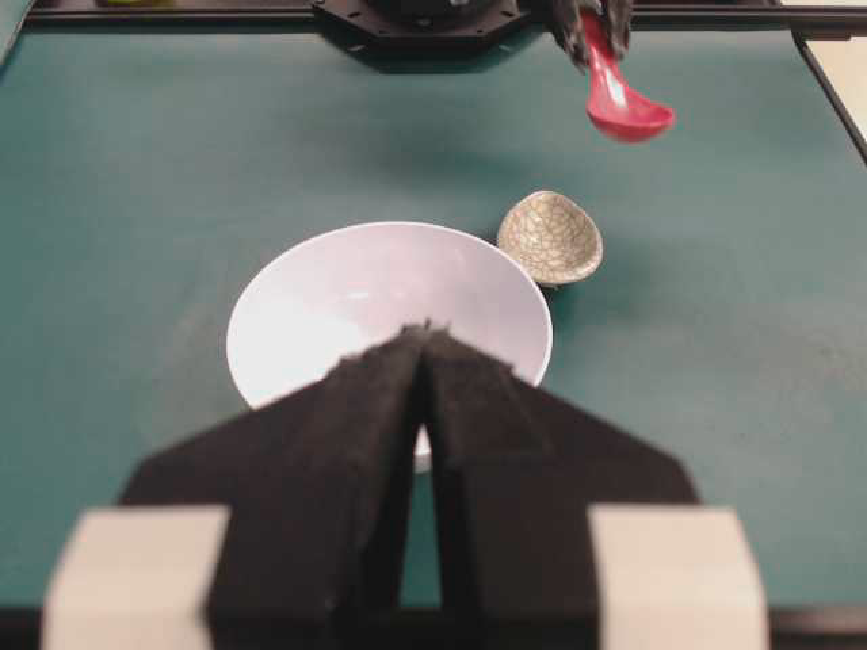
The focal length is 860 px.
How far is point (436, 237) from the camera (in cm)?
47.8
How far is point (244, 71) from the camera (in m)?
0.69
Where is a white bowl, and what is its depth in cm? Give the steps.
Position in the image: (271, 325)
Edges: (229, 321), (542, 296)
Size in the image = sqrt((542 - 229)**2 + (321 - 296)**2) = 314 px
True size ~ 15.6 cm
Distance from the camera = focal length * true size / size in the image = 860 * 15.6 / 314 = 42.7 cm
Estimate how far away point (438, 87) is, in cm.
67.0
